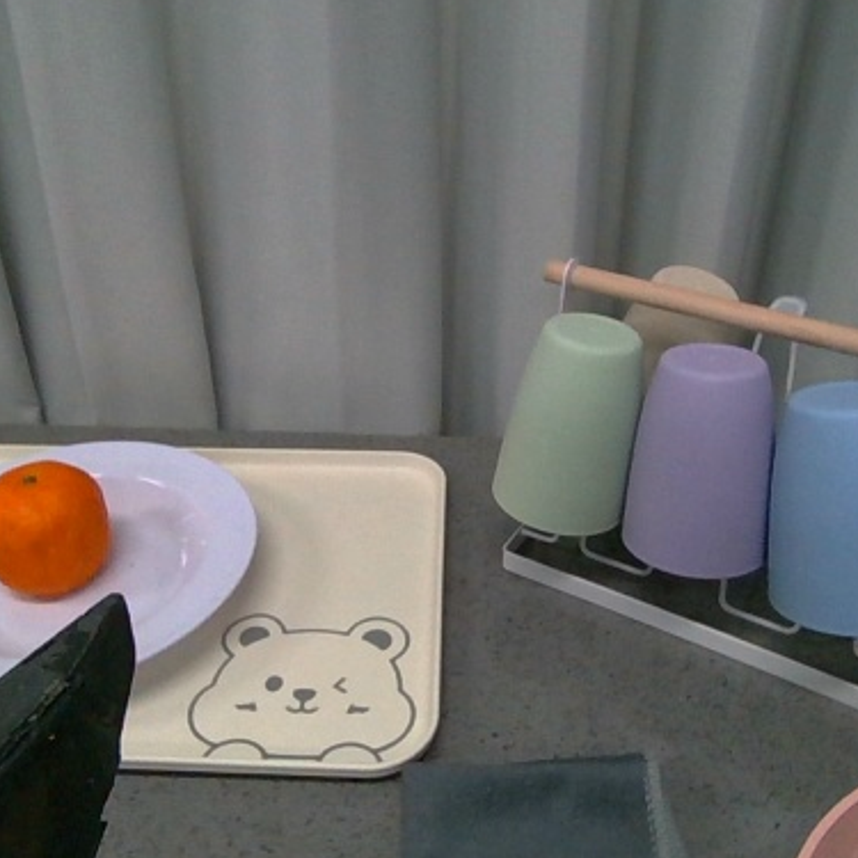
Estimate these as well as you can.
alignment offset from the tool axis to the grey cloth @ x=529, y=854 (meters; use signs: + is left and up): [-0.040, -0.289]
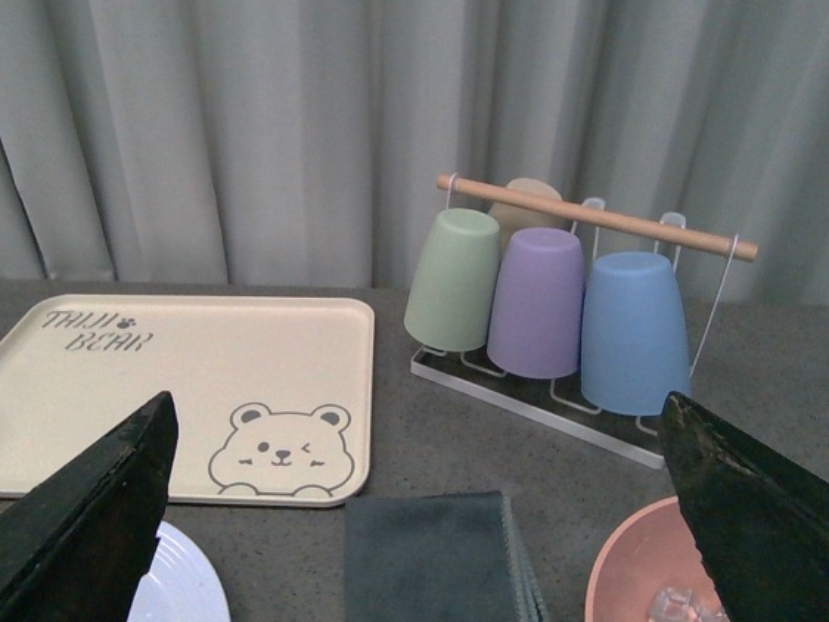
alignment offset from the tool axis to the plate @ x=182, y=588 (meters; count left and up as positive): [+0.114, -0.271]
